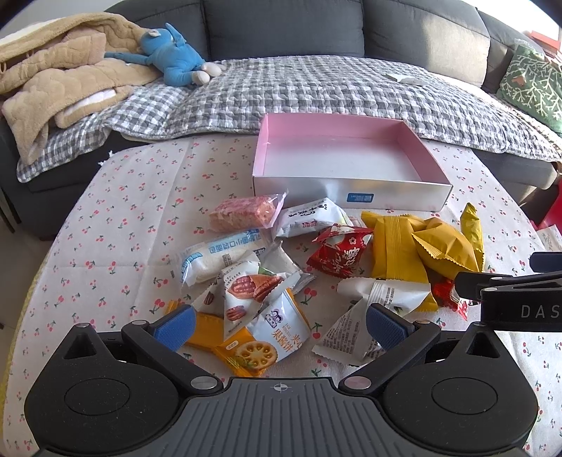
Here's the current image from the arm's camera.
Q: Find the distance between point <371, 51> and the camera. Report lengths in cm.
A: 74.8 centimeters
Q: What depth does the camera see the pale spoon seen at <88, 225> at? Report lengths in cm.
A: can't see any pale spoon
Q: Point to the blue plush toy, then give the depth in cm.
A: <172, 60>, 57.8 centimeters
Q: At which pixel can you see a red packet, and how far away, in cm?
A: <337, 251>, 21.4 centimeters
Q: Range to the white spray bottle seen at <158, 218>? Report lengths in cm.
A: white spray bottle not found
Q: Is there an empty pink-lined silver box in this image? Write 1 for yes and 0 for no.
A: 1
